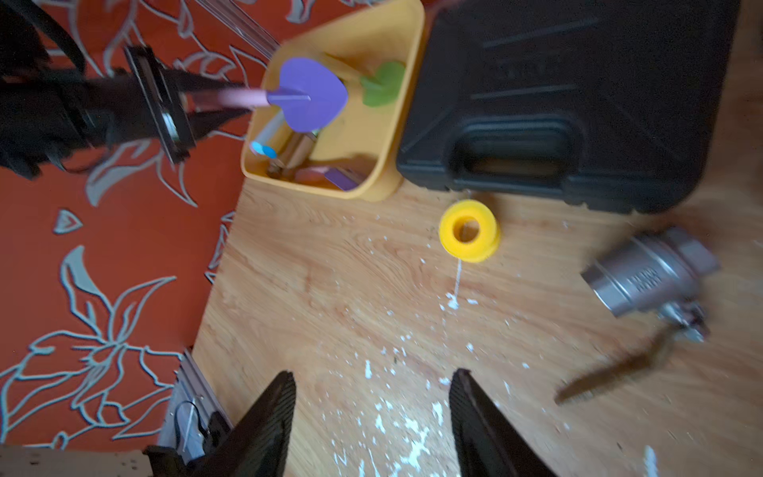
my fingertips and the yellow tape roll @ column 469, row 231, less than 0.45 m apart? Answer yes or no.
Yes
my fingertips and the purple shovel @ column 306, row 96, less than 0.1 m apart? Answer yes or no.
No
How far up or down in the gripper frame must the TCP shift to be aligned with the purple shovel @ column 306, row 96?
Up: 0.080 m
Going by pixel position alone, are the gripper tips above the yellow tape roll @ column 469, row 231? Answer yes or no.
No
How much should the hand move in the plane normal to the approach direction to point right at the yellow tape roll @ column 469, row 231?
Right: 0.105 m, then down: 0.044 m
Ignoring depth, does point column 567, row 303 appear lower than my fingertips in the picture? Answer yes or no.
No
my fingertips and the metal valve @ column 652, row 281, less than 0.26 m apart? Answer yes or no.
Yes
